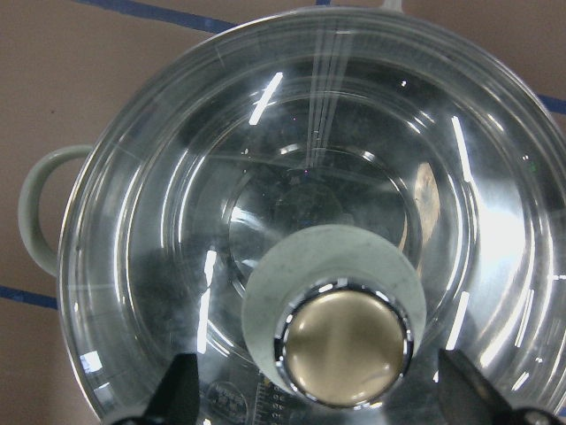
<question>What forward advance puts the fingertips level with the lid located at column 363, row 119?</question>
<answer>9.9 cm.</answer>
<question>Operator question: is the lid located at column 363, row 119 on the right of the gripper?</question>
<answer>Yes.</answer>
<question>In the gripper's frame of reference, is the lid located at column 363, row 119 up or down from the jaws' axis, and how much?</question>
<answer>Up 10.3 cm.</answer>
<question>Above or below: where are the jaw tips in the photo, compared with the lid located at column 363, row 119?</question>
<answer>Below.</answer>
